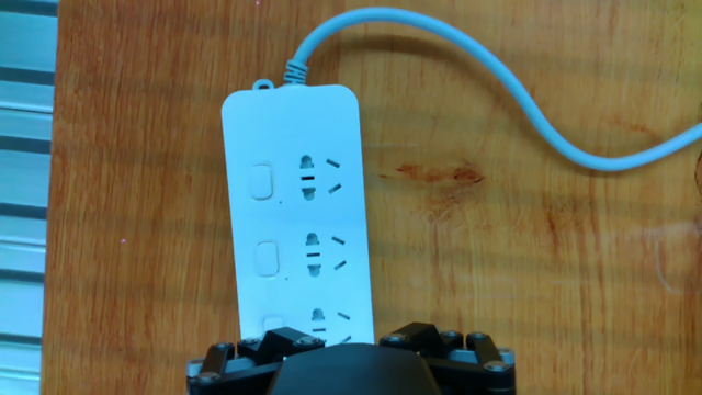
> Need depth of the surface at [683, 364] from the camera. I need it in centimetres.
30.8 centimetres or so.
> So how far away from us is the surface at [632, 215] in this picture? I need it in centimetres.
The camera is 30.0 centimetres from the surface at [632, 215].
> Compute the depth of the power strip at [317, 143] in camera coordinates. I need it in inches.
The camera is 10.5 inches from the power strip at [317, 143].
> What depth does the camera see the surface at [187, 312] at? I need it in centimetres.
The depth is 30.4 centimetres.
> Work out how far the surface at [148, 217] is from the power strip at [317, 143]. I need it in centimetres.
roughly 11.6 centimetres
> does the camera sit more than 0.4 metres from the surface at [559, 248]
No.
